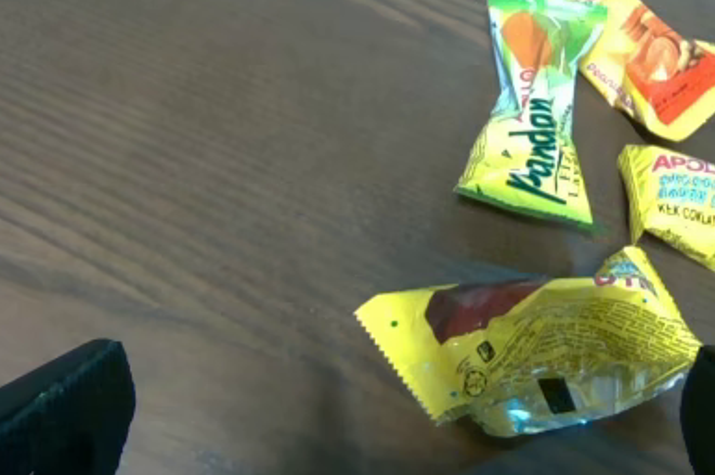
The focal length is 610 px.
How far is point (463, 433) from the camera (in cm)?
19.7
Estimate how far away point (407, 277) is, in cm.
22.8
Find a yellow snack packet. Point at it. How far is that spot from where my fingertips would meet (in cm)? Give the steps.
Where the fingertips would meet: pixel (397, 374), depth ~ 9.5 cm
Yellow snack packet: pixel (533, 355), depth ~ 18.1 cm
Ahead = object depth - fingertip depth = 18.1 - 9.5 = 8.6 cm
Right of the fingertips ~ 4.0 cm
Down from the fingertips ~ 2.5 cm
Straight-line distance = sqrt(ahead**2 + right**2 + down**2) = sqrt(8.6**2 + 4.0**2 + 2.5**2) = 9.8 cm
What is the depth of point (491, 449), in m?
0.195
